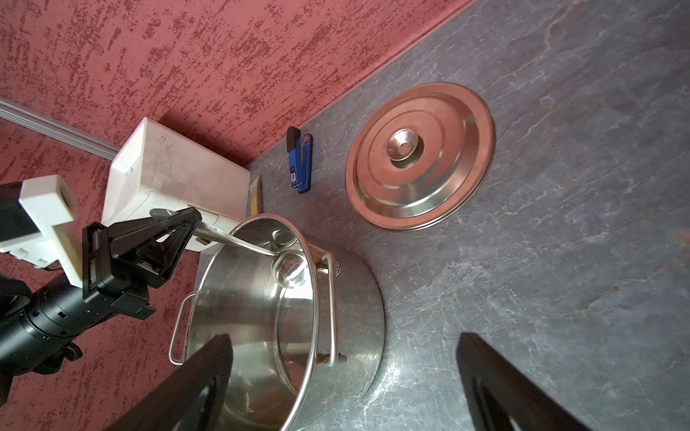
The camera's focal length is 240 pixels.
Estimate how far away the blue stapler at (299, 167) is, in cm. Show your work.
Actual size ≈ 14.8 cm
Opposite edges: (299, 129), (299, 193)
Size in pixels = 193 − 129 = 64 px
Depth = focal length × actual size ÷ size in pixels = 240 × 14.8 ÷ 64 = 55.5 cm
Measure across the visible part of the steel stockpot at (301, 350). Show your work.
Actual size ≈ 29.5 cm
Opposite edges: (194, 292), (368, 386)
Size in pixels = √((368 − 194)² + (386 − 292)²) = 198 px
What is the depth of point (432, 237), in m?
0.361
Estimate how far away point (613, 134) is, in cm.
27.3
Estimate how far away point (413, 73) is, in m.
0.483
